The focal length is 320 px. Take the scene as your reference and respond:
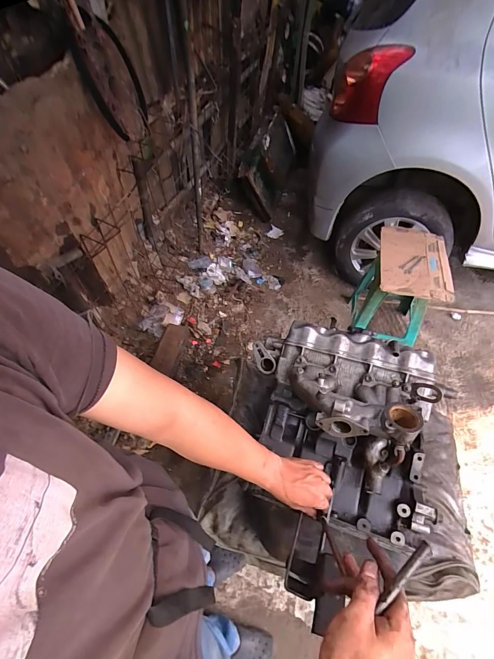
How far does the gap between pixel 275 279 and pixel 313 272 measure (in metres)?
0.257

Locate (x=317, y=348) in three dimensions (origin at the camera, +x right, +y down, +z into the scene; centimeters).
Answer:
(15.5, 4.2, 70.5)

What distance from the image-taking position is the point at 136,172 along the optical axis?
123.2 cm

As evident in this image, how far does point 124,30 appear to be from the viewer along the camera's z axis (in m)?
1.063

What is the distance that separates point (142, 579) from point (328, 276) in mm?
1840

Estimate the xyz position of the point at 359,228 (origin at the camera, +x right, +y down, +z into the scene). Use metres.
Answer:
(0.580, -0.520, 1.657)

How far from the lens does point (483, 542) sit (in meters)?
1.163

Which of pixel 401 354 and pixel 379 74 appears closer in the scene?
pixel 401 354

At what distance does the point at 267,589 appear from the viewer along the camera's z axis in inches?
42.56

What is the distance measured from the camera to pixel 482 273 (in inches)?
73.38

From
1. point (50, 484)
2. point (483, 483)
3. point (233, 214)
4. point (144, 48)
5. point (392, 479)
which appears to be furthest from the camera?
point (233, 214)

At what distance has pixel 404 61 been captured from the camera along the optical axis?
3.972ft

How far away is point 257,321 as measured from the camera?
5.688ft

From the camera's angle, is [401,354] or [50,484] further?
[401,354]

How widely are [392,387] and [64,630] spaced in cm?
58.2

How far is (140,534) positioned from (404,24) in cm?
168.6

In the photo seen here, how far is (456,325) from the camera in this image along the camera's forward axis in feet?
5.750

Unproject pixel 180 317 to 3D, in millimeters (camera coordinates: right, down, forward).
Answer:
(-341, -59, 1623)

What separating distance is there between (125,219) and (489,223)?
1587 millimetres

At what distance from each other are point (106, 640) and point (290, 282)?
1783 millimetres

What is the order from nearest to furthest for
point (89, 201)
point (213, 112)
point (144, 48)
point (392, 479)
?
point (392, 479), point (89, 201), point (144, 48), point (213, 112)

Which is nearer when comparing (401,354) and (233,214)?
(401,354)

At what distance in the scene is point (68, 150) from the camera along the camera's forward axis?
90.8 cm
